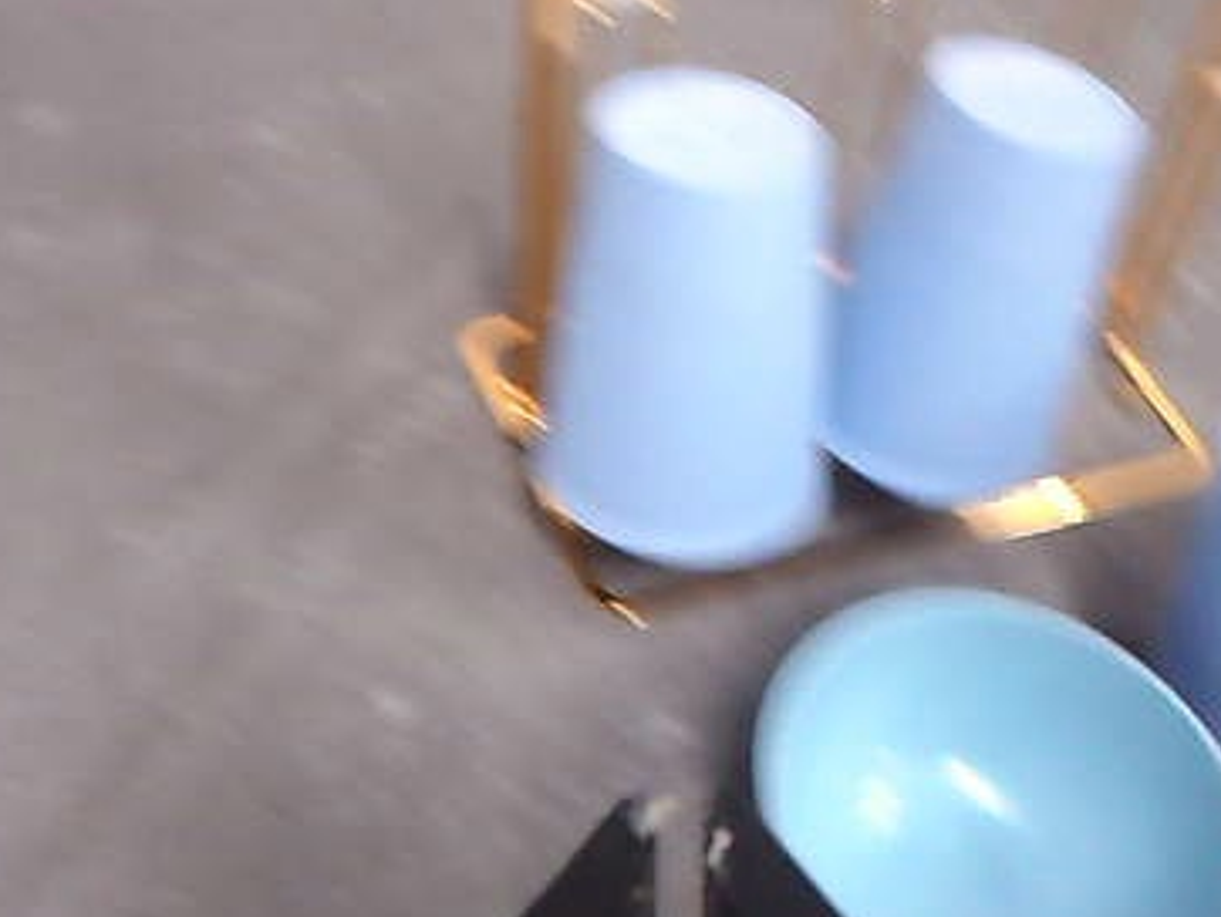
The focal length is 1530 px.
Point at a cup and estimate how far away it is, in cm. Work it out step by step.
Pixel: (689, 325)
Edge pixels: (680, 564), (686, 65)
Span in pixels = √((686 − 680)² + (564 − 65)²) = 499 px
Physical span ≈ 13.3 cm
Depth = focal length × physical span / span in pixels = 1530 × 13.3 / 499 = 40.8 cm
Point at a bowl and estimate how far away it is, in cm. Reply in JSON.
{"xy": [1016, 814], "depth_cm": 41.5}
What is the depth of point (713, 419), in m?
0.398
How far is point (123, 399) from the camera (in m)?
0.495
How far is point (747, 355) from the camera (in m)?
0.392
